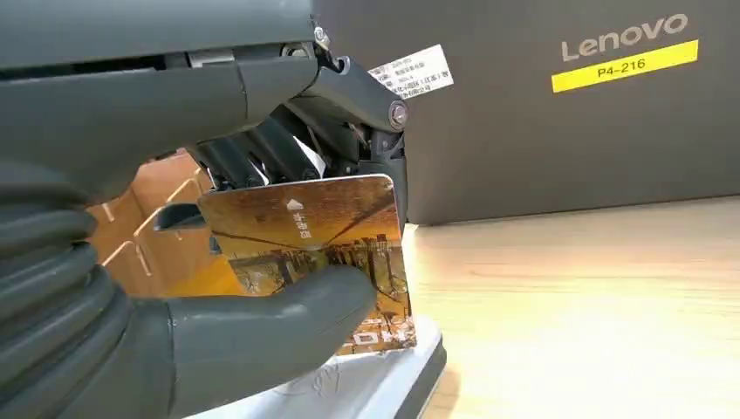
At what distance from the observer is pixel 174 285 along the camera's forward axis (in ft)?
0.670

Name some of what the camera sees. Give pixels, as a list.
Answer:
- orange picture card (318, 240)
- grey flat sensor (385, 384)
